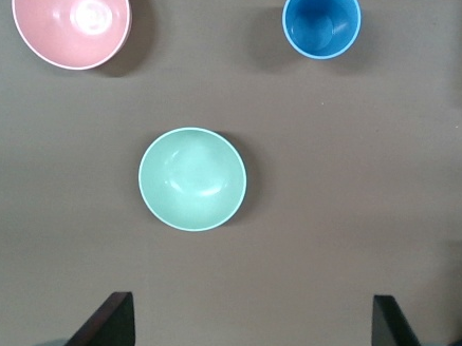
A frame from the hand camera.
Q: If this photo were rotated a quarter turn clockwise, which part would the cup end up in, top or bottom?
A: Bottom.
Q: Hit the cup sideways toward the nearest side edge of the frame. Which way is that, left or right?
A: Right.
